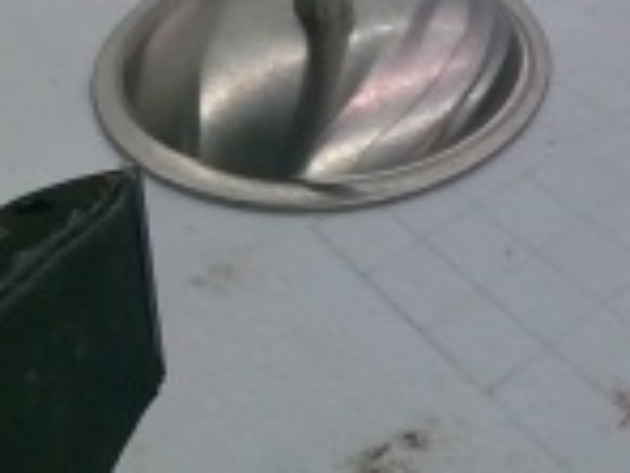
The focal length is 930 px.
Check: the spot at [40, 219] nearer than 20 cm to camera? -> Yes
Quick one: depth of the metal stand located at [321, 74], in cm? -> 30 cm
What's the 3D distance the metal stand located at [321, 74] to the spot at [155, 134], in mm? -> 54 mm
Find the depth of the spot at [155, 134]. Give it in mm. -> 286 mm
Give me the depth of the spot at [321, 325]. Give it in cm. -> 23 cm
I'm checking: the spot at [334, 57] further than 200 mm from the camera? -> Yes
